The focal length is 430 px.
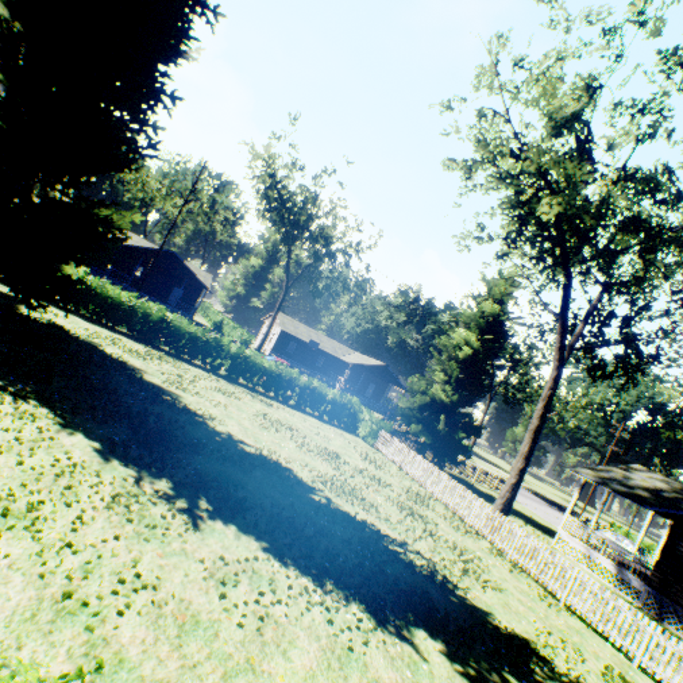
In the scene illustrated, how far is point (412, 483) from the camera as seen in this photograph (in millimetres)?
22963

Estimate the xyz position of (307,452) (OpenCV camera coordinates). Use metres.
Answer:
(-1.47, 4.70, 18.20)

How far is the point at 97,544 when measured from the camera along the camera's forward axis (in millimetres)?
6408

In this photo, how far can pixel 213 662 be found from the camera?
17.7 feet

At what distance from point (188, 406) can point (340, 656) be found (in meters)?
11.0

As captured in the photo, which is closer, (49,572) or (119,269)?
(49,572)

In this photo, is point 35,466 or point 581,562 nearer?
point 35,466

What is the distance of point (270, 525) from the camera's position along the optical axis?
9.87 meters

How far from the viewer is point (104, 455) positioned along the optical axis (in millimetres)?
9172

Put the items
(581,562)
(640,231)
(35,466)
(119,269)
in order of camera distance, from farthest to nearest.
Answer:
1. (119,269)
2. (581,562)
3. (640,231)
4. (35,466)

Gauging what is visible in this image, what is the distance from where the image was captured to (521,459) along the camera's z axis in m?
20.3

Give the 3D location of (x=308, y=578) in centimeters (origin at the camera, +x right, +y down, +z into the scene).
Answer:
(-65, 459, 839)

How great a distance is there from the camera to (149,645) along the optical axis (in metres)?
5.16

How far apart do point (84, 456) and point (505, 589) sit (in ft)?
41.8

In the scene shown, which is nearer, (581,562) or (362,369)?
(581,562)

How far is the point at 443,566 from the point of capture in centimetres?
1295

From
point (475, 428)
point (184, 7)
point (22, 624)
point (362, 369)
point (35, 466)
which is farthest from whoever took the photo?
point (362, 369)

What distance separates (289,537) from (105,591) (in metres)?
4.68

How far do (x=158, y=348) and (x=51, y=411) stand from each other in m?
14.9

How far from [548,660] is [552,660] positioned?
0.17m

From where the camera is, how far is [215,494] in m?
9.86

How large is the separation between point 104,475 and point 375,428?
21.2 m

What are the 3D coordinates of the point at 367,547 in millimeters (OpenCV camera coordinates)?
(676, 5398, 11370)
